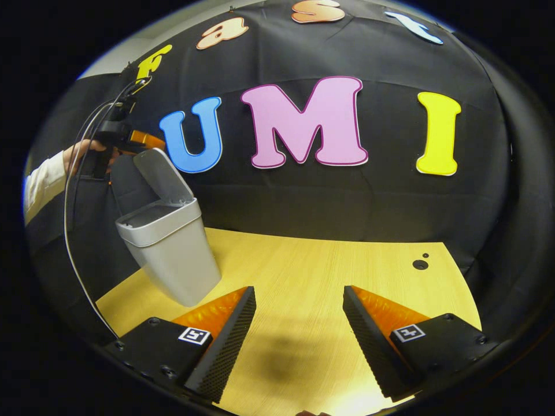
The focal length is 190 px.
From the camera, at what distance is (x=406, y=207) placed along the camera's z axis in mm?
478

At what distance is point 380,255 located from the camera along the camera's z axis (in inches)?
20.49

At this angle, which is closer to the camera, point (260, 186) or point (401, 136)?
point (401, 136)

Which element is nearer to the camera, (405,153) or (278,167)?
(405,153)

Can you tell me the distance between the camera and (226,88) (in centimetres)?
48.1

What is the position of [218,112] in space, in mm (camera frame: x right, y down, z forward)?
(-206, -366, 532)

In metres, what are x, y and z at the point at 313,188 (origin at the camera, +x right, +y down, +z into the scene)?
(0.110, -0.071, 0.566)

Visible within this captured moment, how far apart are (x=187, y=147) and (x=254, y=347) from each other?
29.72 inches

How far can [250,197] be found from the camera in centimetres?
67.5

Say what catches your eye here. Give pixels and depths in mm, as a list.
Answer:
- wooden desktop (324, 271): 504 mm

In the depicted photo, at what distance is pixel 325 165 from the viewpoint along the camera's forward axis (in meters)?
0.511

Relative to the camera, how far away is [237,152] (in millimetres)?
589

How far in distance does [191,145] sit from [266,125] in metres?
0.317

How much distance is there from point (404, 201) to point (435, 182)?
124mm

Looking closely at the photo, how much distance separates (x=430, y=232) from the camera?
0.485 meters

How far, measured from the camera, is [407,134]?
14.66 inches

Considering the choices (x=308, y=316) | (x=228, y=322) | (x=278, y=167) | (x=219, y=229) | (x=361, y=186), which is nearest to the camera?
(x=228, y=322)

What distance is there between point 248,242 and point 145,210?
416 mm
